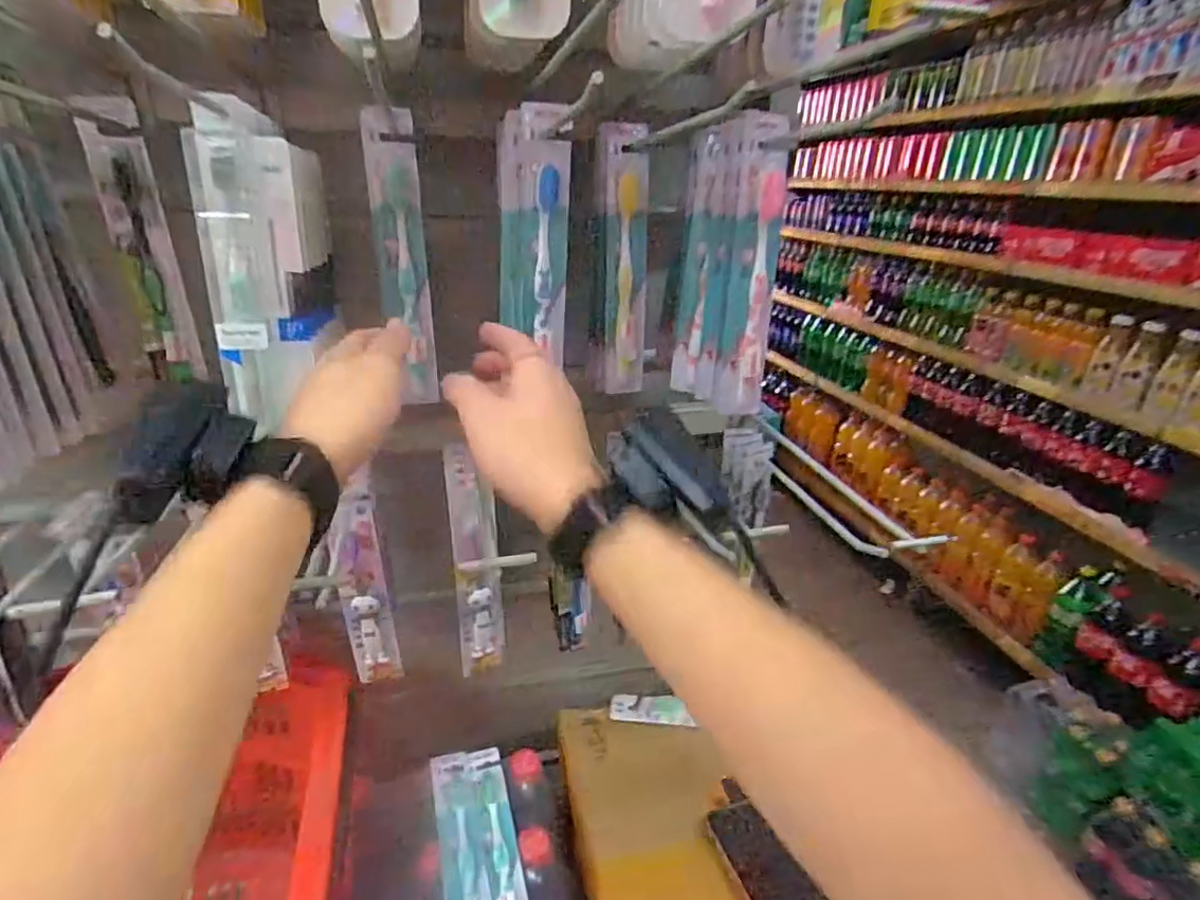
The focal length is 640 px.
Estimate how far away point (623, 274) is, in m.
0.540
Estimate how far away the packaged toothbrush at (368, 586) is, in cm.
58.3
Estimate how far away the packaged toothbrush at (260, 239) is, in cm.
42.8
